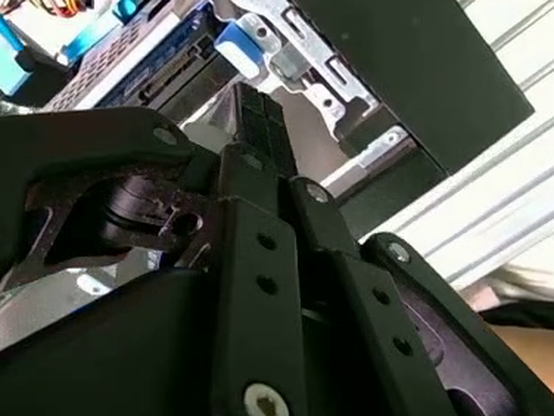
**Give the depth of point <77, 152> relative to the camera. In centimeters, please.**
9.3 cm.

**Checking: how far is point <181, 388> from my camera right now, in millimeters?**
Roughly 72 mm from the viewpoint.

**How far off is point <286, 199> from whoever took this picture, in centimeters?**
About 12.7 cm from the camera.

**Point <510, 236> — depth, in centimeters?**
It's roughly 48.4 cm from the lens.

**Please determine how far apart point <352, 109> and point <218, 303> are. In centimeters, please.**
Just about 13.9 cm.

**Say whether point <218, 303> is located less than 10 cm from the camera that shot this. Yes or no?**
yes

